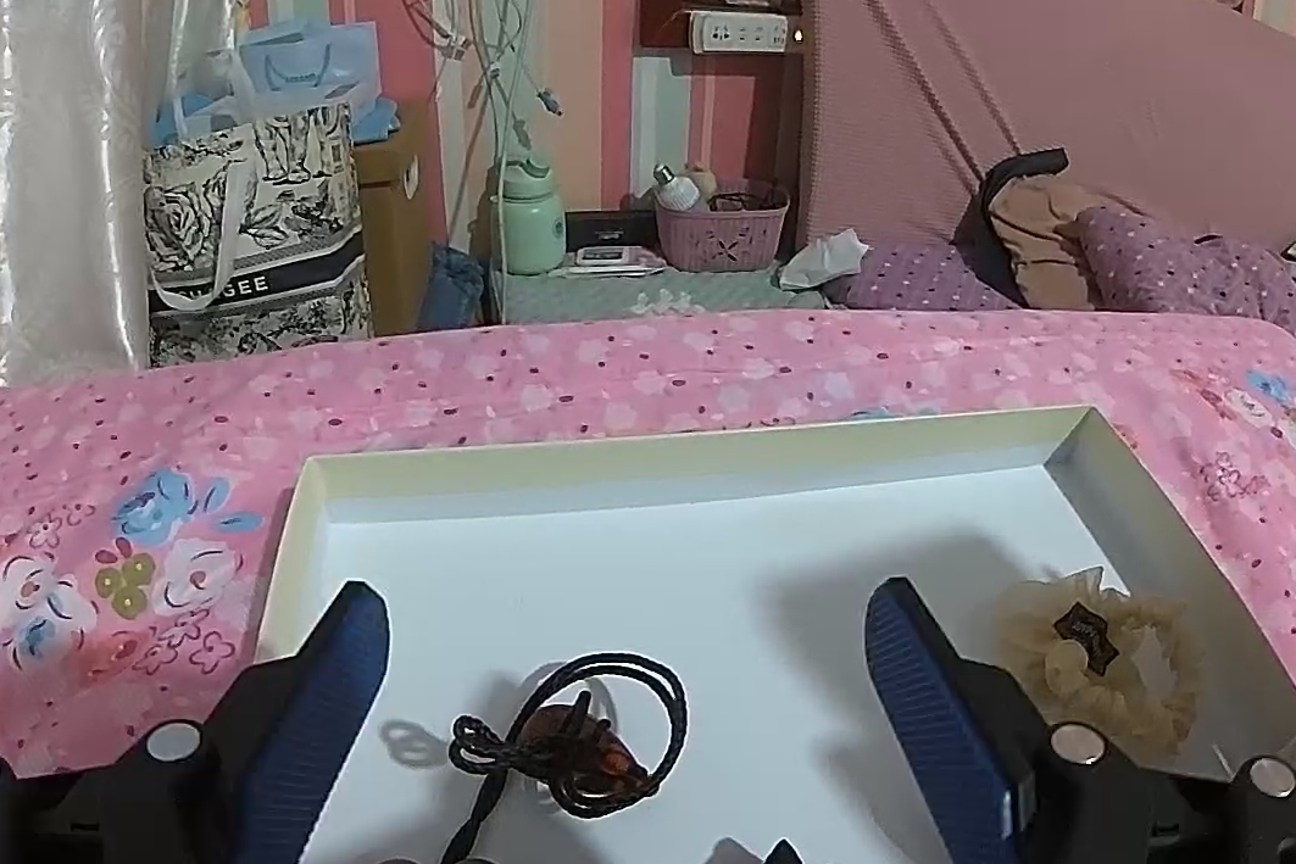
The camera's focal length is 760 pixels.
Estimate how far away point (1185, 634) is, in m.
0.193
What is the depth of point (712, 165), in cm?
113.1
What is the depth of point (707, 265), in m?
1.089
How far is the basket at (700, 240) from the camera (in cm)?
111.0
